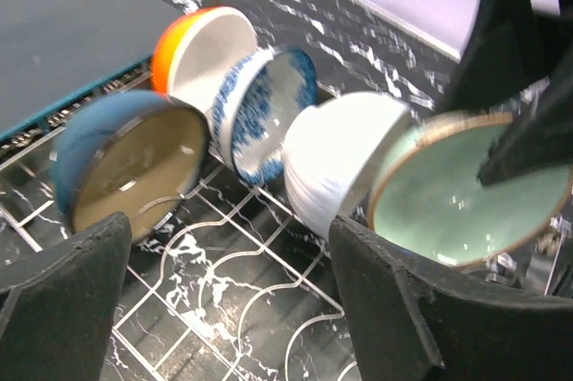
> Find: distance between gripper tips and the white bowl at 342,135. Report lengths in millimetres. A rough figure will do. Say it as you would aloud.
One hundred thirty-seven millimetres
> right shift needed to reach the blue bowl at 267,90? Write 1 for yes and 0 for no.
1
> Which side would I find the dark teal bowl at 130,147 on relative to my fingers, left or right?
Left
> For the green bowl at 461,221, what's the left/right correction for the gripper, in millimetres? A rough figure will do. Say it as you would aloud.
Right by one hundred fifty-eight millimetres
